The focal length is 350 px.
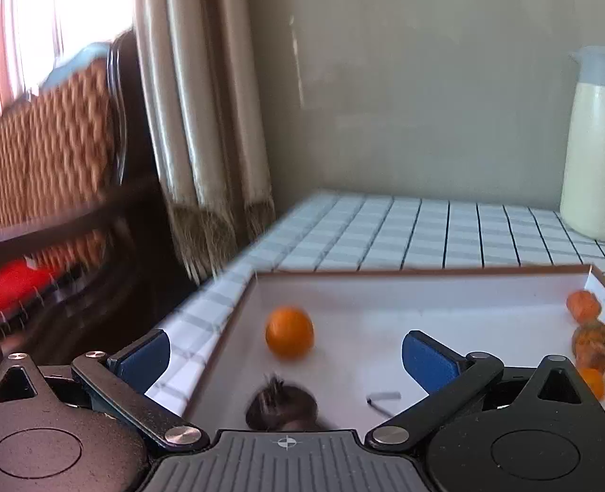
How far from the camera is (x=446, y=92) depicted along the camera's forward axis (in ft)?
1.617

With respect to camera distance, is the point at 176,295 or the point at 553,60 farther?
the point at 176,295

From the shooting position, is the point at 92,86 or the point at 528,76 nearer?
the point at 528,76

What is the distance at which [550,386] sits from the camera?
76 mm

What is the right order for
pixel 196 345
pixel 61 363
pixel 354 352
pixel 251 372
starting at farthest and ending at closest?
pixel 61 363 → pixel 196 345 → pixel 354 352 → pixel 251 372

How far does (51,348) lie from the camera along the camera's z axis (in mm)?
484

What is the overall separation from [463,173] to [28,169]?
1.118m

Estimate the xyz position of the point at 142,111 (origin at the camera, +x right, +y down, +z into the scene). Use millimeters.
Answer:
(-312, -267, 611)

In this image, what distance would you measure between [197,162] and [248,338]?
386 millimetres

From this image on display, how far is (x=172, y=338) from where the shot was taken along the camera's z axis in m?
0.300

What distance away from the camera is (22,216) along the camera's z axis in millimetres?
846

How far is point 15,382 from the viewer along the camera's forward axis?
69mm

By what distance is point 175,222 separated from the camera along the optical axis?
640 mm

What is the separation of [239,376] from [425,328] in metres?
0.156

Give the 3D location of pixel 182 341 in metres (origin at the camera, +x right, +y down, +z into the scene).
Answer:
(-0.107, 0.086, 0.296)

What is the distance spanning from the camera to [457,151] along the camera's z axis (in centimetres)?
52.7

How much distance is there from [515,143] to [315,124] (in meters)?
0.348

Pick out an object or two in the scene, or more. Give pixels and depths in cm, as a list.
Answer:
- small orange citrus (289, 332): 25.2 cm
- tufted crown (283, 409): 19.4 cm
